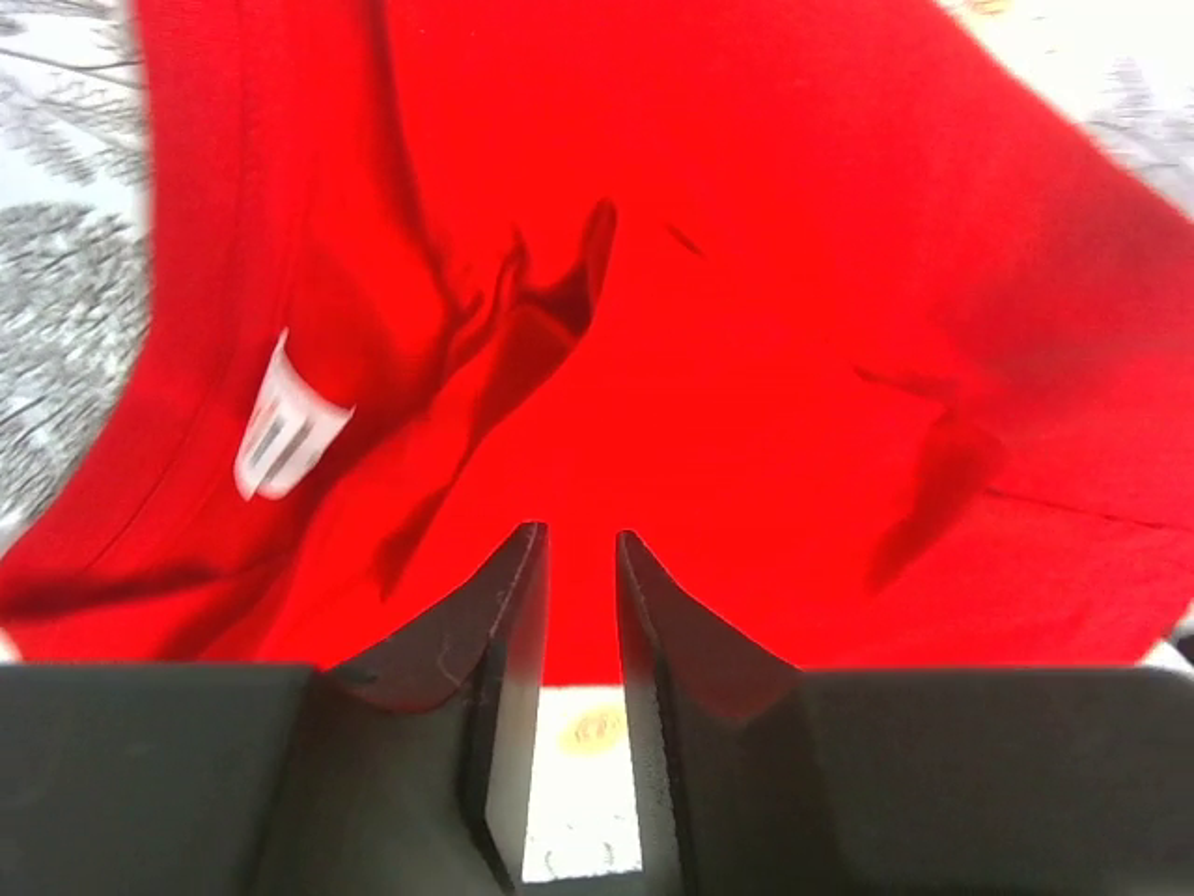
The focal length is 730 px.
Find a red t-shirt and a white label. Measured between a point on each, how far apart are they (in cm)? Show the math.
Red t-shirt: at (756, 284), depth ≈ 18.4 cm
White label: at (295, 420), depth ≈ 13.9 cm
Offset across the image ≈ 10.5 cm
Depth offset = 18.4 - 13.9 = 4.5 cm
Distance = √(offset across the image² + depth offset²) = √(10.5² + 4.5²) = 11.4 cm
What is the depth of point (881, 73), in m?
0.165
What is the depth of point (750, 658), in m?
0.081
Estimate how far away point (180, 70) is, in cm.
12.0
